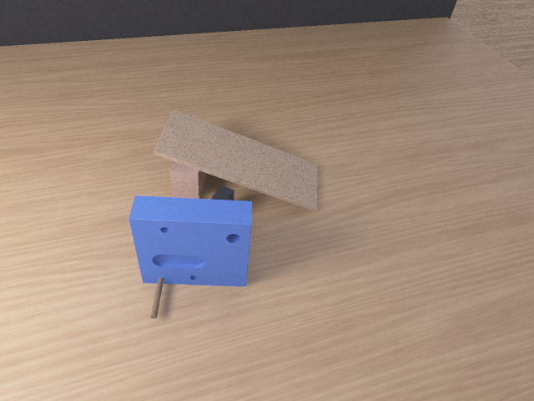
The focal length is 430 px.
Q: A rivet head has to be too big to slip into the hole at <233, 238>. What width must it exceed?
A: 16 mm
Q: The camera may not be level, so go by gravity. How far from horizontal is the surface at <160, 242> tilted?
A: 90 degrees
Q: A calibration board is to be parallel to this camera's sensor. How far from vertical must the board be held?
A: 46 degrees
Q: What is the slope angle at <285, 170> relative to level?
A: 17 degrees
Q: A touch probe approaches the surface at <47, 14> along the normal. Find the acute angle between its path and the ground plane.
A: 0 degrees
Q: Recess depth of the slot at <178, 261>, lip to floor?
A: 6 mm
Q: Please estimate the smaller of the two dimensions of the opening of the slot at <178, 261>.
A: 25 mm
